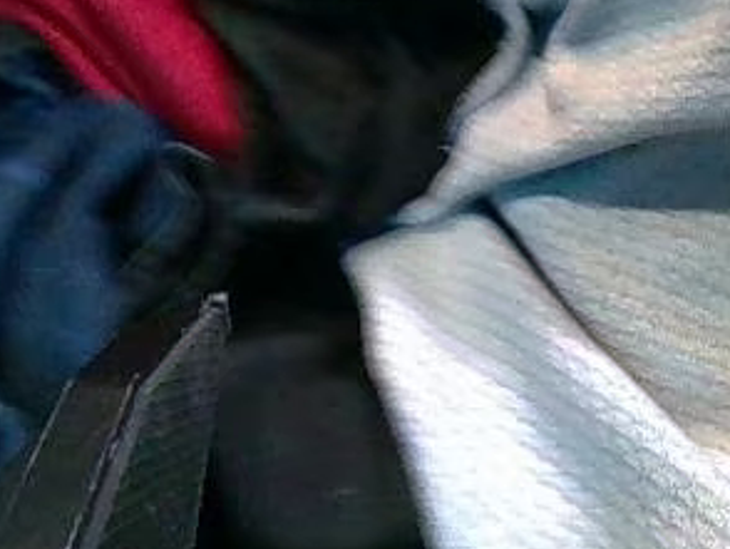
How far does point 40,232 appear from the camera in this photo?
141 millimetres

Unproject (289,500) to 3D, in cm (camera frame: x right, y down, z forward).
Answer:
(-0.9, 2.7, 12.3)

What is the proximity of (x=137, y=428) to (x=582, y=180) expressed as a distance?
64 mm

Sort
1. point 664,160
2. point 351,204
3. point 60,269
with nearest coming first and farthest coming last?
point 664,160 < point 60,269 < point 351,204

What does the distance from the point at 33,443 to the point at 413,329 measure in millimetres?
56

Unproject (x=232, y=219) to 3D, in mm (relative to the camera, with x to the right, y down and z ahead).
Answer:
(-20, -8, 153)

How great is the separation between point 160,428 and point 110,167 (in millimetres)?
69

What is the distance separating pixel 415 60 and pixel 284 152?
0.028m

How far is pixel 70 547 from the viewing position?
7.3 centimetres

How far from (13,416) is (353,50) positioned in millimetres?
86

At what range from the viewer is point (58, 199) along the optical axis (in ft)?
0.479

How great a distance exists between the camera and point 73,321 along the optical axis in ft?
0.428

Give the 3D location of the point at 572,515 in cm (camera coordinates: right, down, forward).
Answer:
(2.1, 2.5, 10.5)

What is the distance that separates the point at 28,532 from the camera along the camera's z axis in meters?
0.075

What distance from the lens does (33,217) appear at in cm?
14.4

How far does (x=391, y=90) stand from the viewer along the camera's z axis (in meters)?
0.170

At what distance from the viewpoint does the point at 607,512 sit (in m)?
0.104

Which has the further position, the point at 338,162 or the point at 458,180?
the point at 338,162

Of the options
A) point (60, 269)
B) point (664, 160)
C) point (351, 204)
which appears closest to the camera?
point (664, 160)

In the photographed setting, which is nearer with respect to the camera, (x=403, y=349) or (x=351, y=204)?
(x=403, y=349)

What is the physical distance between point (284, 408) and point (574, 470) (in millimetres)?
41

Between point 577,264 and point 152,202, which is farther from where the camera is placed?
point 152,202

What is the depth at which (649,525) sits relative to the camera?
101mm
